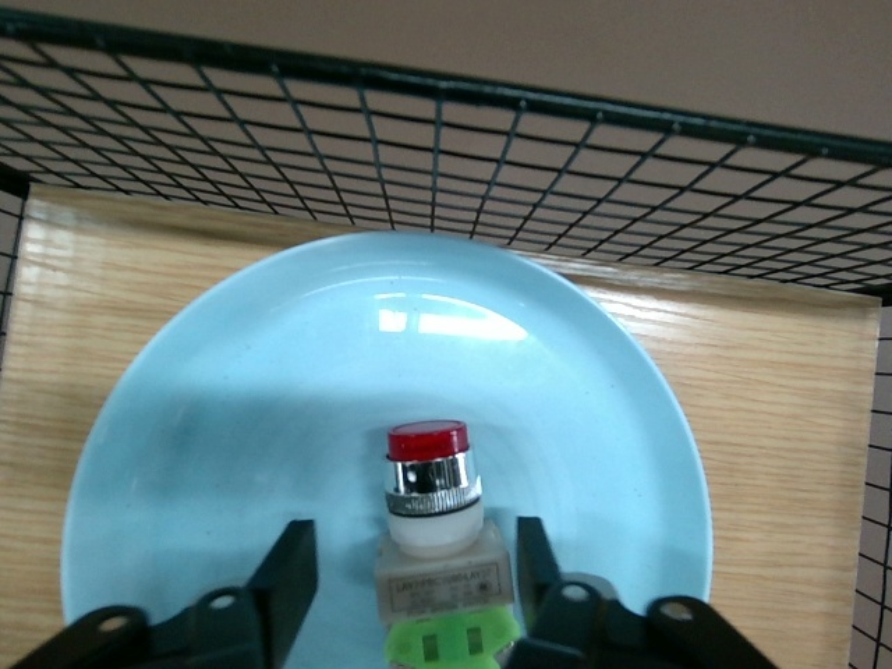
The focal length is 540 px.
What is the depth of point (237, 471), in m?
0.166
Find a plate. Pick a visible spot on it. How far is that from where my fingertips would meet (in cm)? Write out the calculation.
Where the fingertips would meet: pixel (416, 544), depth ≈ 16.4 cm
Plate: pixel (243, 425), depth ≈ 16.7 cm
Ahead = object depth - fingertip depth = 16.7 - 16.4 = 0.3 cm
Right of the fingertips ≈ -5.4 cm
Down from the fingertips ≈ -3.6 cm
Straight-line distance = sqrt(ahead^2 + right^2 + down^2) = sqrt(0.3^2 + (-5.4)^2 + (-3.6)^2) = 6.5 cm
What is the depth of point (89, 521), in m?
0.150
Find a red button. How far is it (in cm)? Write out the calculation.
Pixel: (428, 439)
Opposite edges: (389, 444), (467, 437)
Size in pixels = sqrt((467 - 389)^2 + (444 - 437)^2) = 78 px
Actual size ≈ 2.3 cm
Distance = focal length * actual size / size in pixels = 540 * 2.3 / 78 = 15.9 cm
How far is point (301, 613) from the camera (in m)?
0.144
